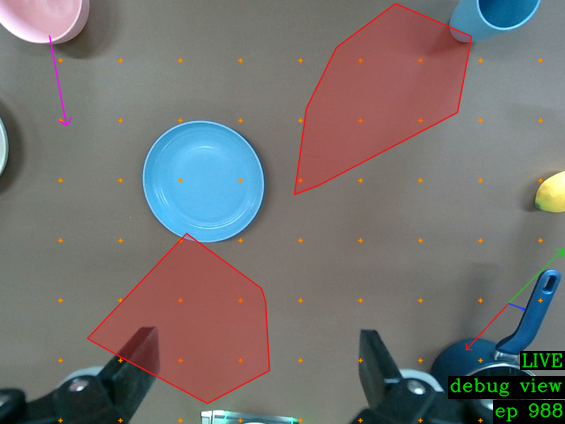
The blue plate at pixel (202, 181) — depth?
Roughly 578 mm

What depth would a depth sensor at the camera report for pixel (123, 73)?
Roughly 548 mm

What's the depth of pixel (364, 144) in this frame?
Roughly 564 mm

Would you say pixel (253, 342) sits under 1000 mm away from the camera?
Yes

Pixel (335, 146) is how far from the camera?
Roughly 566 mm

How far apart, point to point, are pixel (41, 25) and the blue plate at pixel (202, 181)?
Roughly 341 mm

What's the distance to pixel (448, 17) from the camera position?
Roughly 521 mm

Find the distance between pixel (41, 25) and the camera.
Roughly 527 mm

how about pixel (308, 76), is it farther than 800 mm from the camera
No

